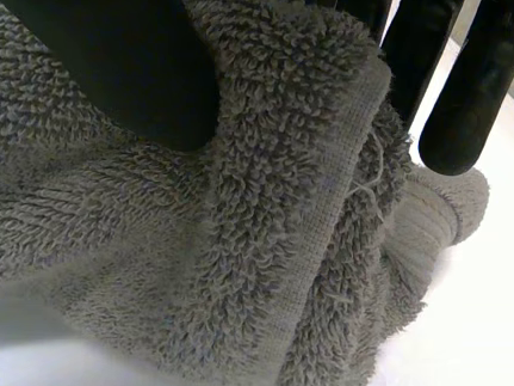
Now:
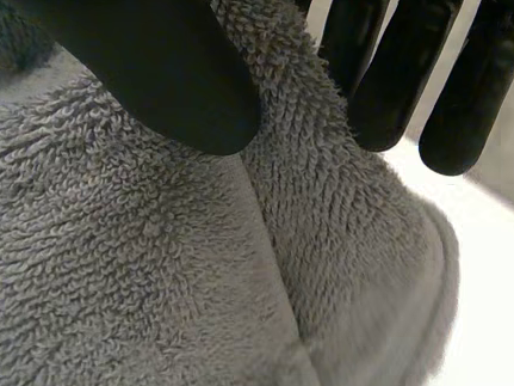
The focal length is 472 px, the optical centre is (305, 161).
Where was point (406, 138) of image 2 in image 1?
out of view
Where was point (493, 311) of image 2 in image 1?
out of view
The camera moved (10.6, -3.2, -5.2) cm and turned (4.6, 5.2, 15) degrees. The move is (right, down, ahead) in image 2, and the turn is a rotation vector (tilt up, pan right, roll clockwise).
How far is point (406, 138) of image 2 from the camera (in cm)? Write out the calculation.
Match in image 1: out of view, so can't triangulate
Depth by eye ≈ 75.8 cm
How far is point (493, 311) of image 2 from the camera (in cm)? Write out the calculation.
Match in image 1: out of view, so can't triangulate
Depth by eye ≈ 43.6 cm
